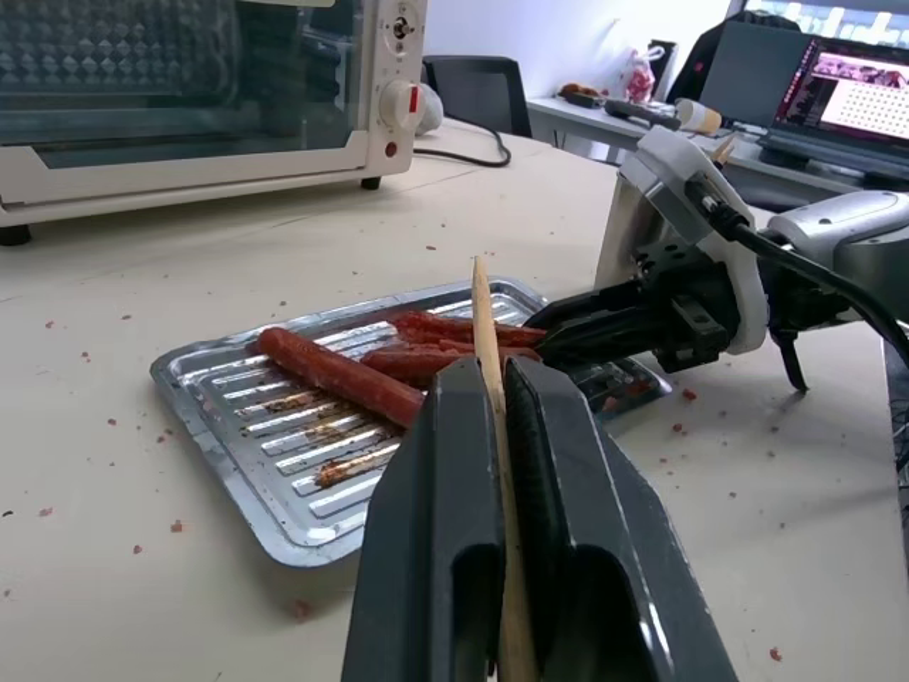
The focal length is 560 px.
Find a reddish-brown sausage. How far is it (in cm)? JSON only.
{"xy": [355, 382], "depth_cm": 24.1}
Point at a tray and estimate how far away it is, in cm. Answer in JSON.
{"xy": [298, 455], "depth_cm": 21.1}
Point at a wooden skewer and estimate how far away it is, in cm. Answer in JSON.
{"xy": [516, 640], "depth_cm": 6.6}
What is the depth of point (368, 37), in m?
0.424
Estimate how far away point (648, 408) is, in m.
0.269
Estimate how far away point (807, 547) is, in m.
0.213
